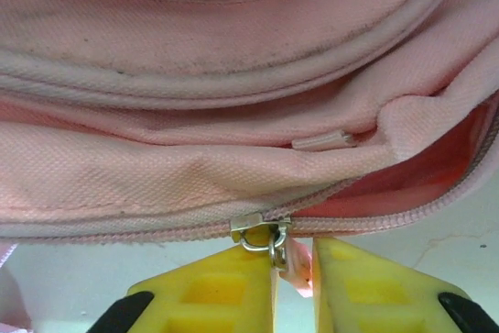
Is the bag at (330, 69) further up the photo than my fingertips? Yes.
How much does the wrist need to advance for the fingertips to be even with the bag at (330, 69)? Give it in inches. 0.5 inches ahead.
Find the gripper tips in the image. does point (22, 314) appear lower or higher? In the image, point (22, 314) appears lower than the gripper tips.
